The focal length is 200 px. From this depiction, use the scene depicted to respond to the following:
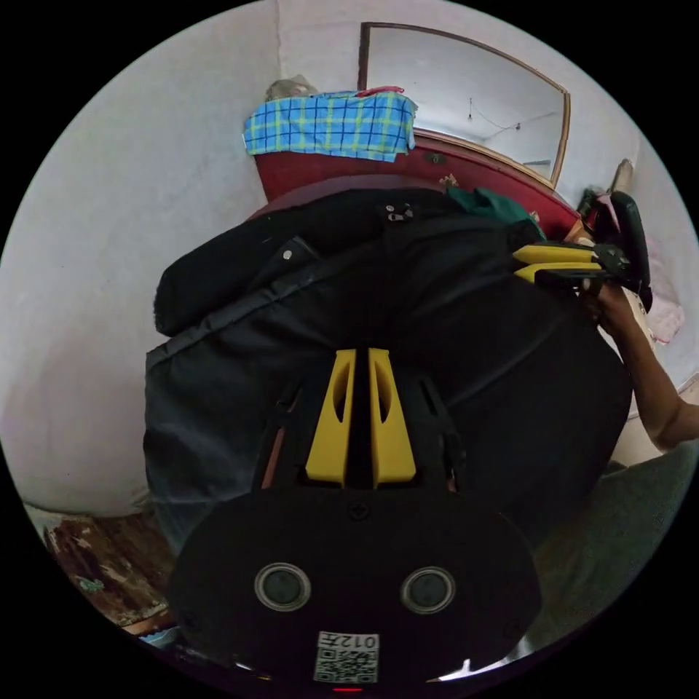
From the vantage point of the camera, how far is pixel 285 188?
117.5cm

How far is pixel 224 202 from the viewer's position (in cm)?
89.6

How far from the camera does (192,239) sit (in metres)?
0.79

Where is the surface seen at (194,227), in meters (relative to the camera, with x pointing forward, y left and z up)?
(0.767, 0.842, 0.683)

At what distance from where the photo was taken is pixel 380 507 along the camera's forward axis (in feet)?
0.15

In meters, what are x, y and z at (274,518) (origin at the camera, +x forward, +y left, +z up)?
(0.043, 0.021, -0.045)

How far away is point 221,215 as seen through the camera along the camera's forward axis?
92.7 centimetres

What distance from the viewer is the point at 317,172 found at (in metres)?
1.05

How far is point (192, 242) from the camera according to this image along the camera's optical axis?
79.3 cm

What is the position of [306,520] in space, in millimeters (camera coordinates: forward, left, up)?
(44, 12, -44)

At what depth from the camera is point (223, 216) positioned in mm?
943

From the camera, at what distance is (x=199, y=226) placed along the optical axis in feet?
2.63
